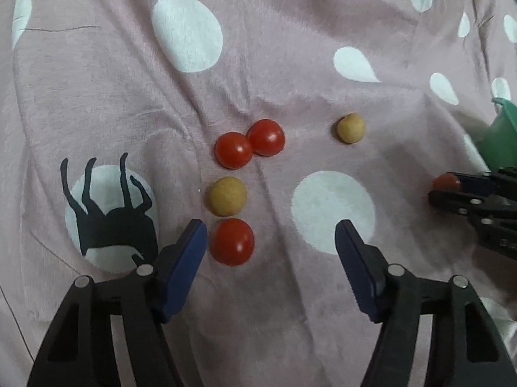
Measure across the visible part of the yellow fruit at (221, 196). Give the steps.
Actual size ~ 2.8 cm
Edges: (205, 198), (247, 194)
Size in pixels = sqrt((247 - 205)**2 + (198 - 194)**2) = 42 px
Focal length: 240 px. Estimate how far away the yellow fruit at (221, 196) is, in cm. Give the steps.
Depth = focal length * actual size / size in pixels = 240 * 2.8 / 42 = 16.0 cm
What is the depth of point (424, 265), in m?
0.147
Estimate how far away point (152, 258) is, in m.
0.128
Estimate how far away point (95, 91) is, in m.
0.120
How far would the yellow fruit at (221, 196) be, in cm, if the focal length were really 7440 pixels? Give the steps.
Depth = focal length * actual size / size in pixels = 7440 * 2.8 / 42 = 496.0 cm
